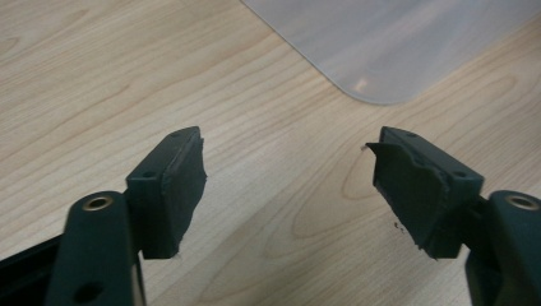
Between the point at column 474, row 124 and the point at column 503, row 202, what's closest to the camera? Reply in plain English. Answer: It looks like the point at column 503, row 202 is nearer.
From where the camera stands, is the point at column 202, row 211 or the point at column 95, row 46 closer? Reply in plain English. Answer: It looks like the point at column 202, row 211 is nearer.
Of the two, the point at column 106, row 29 and the point at column 213, row 144, which one is farther back? Reply in plain English. Answer: The point at column 106, row 29 is the farther one.
Estimate depth: the point at column 73, row 89. Give it in centimetres. Reply in plain English. Answer: Roughly 17.3 centimeters from the viewpoint.
Between the point at column 106, row 29 and the point at column 202, row 211, what's the distance, in centimetres? Reply in plain English. Answer: They're about 15.8 centimeters apart.
In the actual world, the point at column 503, row 202 is how far from the point at column 73, row 89, in centimetres? Reply in plain English. Answer: I'd say 21.6 centimeters.
If I drew a straight line from the point at column 95, row 46 to the point at column 213, row 144, how long would it be, in centimetres? Reply in plain English. Answer: Best guess: 12.1 centimeters.
